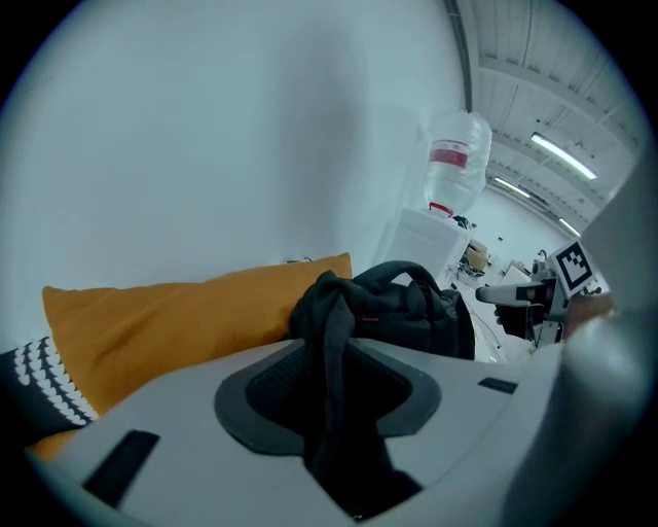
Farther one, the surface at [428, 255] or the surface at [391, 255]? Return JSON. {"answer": "surface at [391, 255]"}
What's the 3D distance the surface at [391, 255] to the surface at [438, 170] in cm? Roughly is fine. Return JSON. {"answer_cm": 44}
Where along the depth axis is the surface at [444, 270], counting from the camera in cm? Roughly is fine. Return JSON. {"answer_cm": 54}
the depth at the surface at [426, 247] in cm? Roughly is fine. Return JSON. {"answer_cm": 59}
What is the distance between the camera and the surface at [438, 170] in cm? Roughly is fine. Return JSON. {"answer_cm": 49}
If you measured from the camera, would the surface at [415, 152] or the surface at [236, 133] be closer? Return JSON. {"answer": "surface at [236, 133]"}
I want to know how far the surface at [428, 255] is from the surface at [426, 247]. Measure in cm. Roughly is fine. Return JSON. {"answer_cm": 4}
